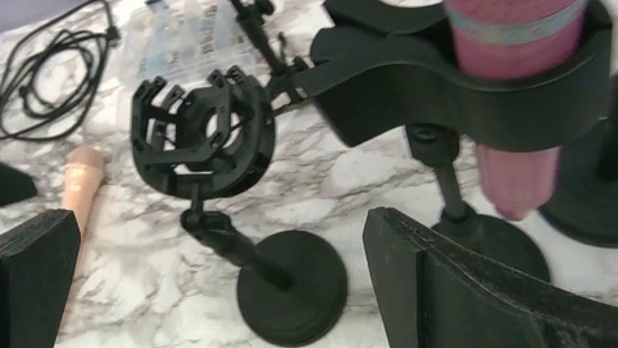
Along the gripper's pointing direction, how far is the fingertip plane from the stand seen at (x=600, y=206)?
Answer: 14.0 centimetres in the pointing direction.
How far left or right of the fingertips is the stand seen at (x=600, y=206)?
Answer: Close to 28.7 centimetres to the right.
